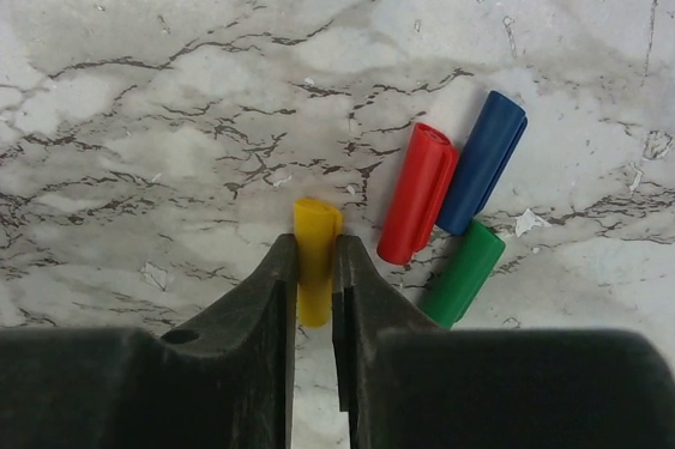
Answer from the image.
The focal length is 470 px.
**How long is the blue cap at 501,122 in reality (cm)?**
about 4.0 cm

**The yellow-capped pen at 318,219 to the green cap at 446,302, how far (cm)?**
about 4.9 cm

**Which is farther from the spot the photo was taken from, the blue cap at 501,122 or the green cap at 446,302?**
the green cap

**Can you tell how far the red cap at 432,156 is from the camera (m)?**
about 0.131 m

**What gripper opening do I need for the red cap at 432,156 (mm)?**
about 13 mm

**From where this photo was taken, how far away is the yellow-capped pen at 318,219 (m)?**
about 0.141 m

